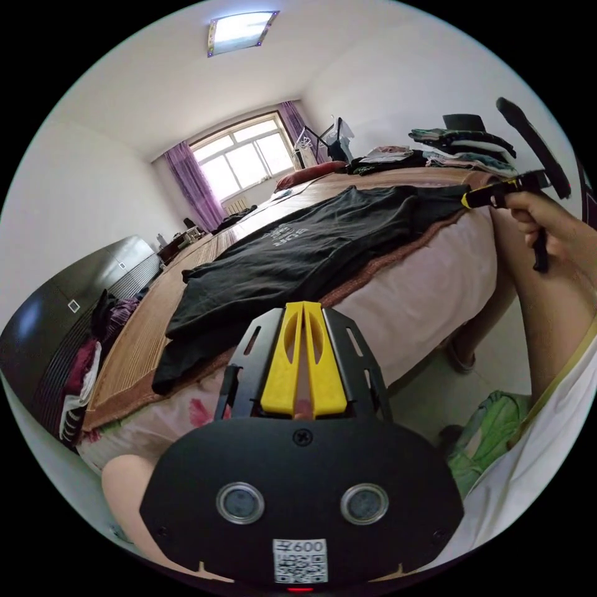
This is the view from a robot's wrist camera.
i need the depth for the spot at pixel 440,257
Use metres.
Maybe 0.372 metres.
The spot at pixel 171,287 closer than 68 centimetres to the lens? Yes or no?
No
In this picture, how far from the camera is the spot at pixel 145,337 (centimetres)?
About 65.1 centimetres from the camera.
